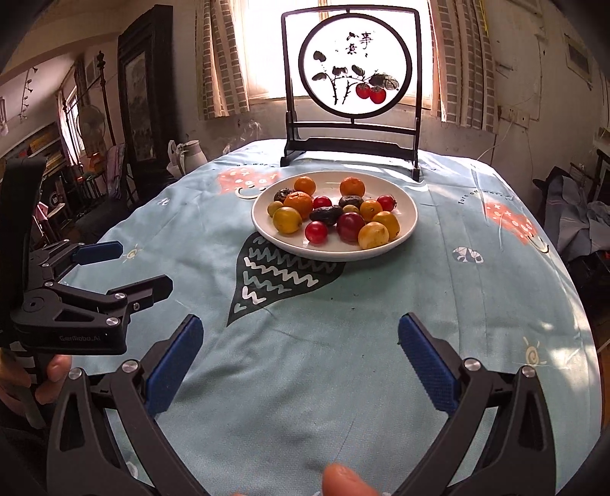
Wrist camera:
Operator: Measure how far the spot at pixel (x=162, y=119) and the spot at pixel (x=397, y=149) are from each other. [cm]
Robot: 153.0 centimetres
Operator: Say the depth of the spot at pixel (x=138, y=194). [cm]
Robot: 167.9 centimetres
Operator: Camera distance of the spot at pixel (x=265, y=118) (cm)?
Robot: 120.4 centimetres
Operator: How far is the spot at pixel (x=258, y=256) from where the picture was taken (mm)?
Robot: 318 millimetres
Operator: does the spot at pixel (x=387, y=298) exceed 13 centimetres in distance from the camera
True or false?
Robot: true
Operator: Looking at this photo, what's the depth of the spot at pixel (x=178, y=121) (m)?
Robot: 1.363 metres
